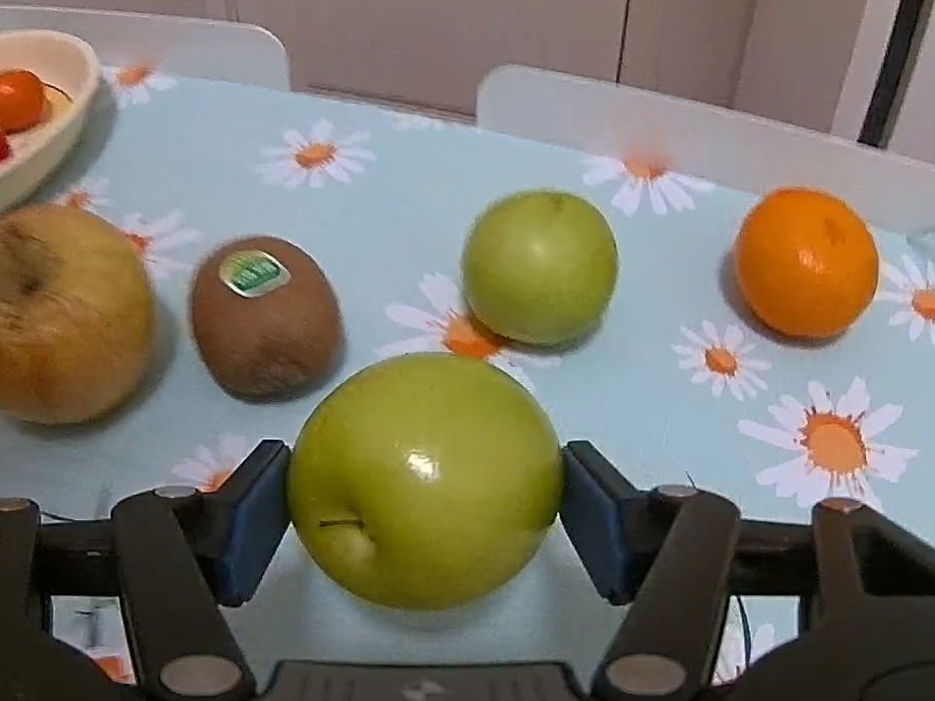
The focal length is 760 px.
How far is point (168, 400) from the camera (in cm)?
24.6
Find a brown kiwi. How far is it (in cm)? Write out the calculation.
Position in the image: (264, 316)
Endpoints: (235, 239), (294, 397)
Apparent size = √((294 - 235)² + (397 - 239)²) = 169 px
Physical size ≈ 5.6 cm
Distance = focal length × physical size / apparent size = 760 × 5.6 / 169 = 25.2 cm
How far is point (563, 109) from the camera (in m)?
0.339
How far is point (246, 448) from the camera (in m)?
0.232
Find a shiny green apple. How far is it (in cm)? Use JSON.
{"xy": [426, 475], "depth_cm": 11.5}
